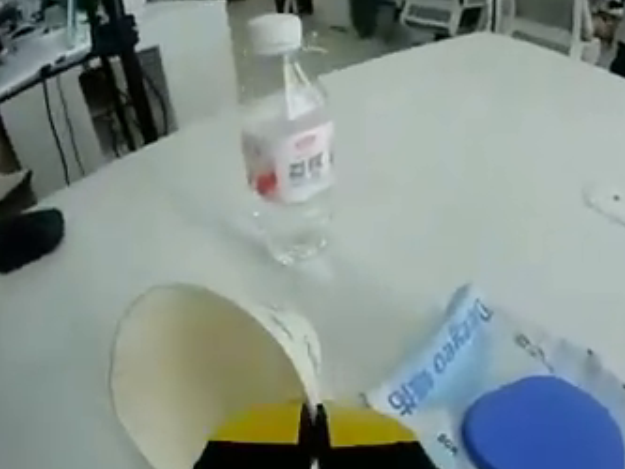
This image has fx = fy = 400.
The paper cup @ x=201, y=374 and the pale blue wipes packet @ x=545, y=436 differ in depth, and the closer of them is the paper cup.
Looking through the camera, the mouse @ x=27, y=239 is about 12.7 inches away.
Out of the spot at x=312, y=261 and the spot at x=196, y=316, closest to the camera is the spot at x=196, y=316.
